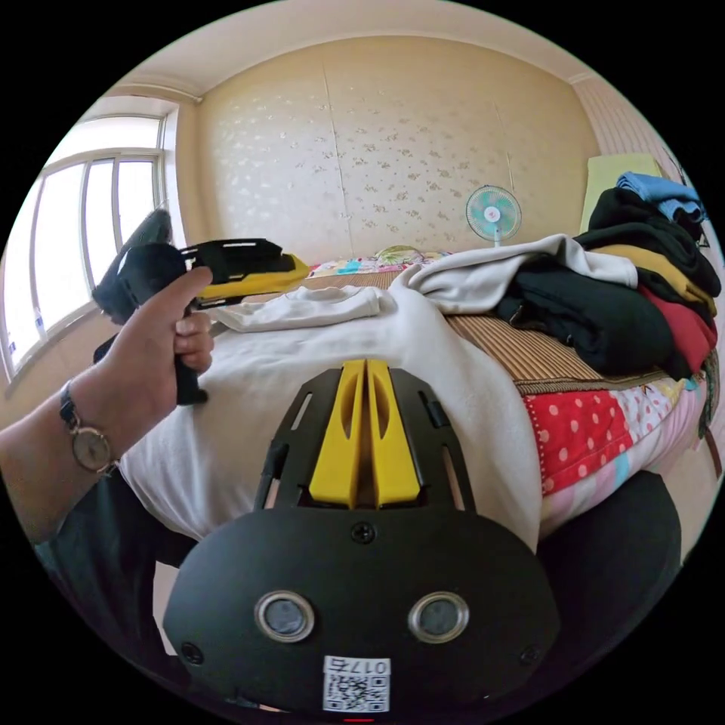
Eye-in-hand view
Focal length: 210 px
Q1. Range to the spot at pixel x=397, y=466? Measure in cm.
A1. 6.6

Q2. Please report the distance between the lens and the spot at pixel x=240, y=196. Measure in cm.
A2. 123.2

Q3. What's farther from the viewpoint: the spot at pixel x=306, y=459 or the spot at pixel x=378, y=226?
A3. spot at pixel x=378, y=226

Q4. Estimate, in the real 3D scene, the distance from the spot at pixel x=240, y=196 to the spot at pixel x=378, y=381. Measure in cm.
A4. 208.7

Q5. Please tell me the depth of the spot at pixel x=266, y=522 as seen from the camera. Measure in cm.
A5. 4.4

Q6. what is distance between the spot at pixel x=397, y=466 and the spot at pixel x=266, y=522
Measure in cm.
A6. 4.4

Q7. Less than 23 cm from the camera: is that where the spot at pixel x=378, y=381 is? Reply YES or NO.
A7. YES.

